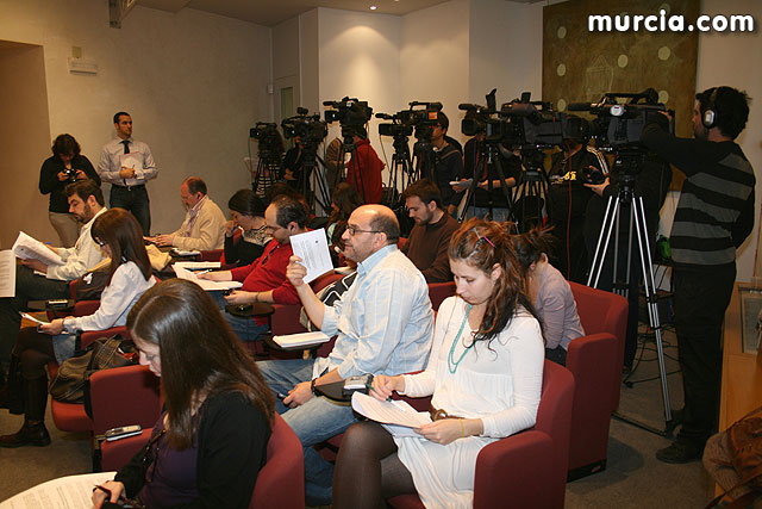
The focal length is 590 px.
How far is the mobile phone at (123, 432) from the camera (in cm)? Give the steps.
Edge pixels: (103, 436), (142, 428)
Actual span across the view ≈ 12.1 cm
Apparent span = √((142 - 103)² + (436 - 428)²) = 40 px
Depth = focal length × actual span / apparent span = 590 × 12.1 / 40 = 178.5 cm
